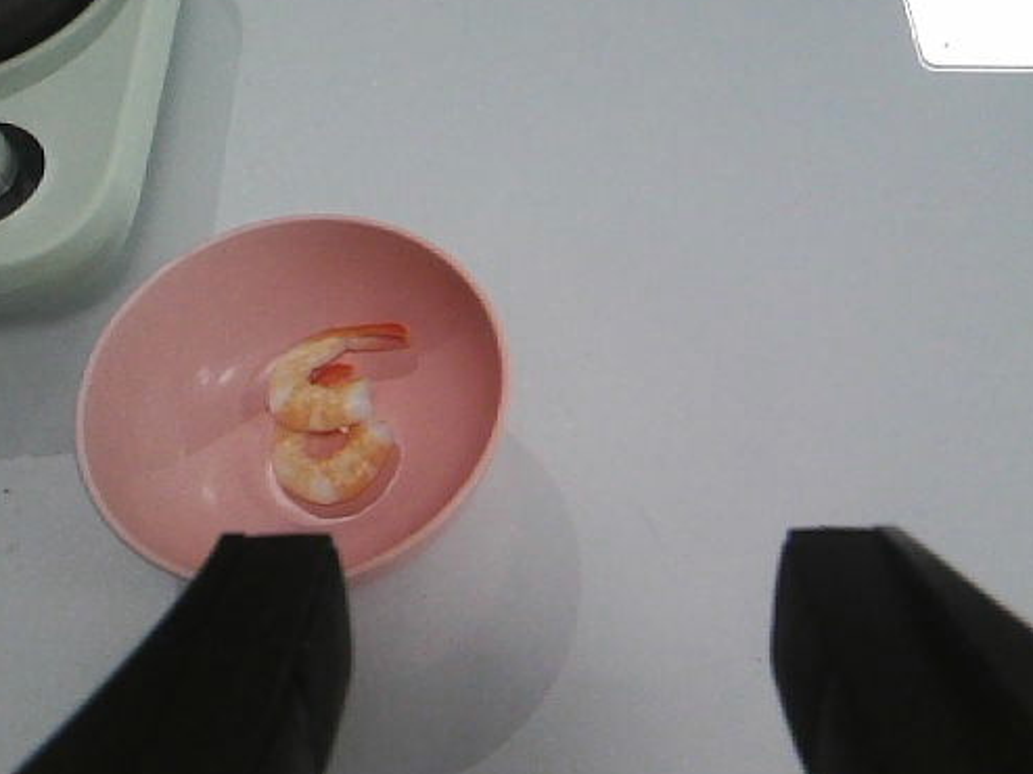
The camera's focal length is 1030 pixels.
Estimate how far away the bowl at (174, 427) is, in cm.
31.8
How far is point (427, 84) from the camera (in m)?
0.478
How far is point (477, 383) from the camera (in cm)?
34.5
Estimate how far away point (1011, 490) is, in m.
0.369
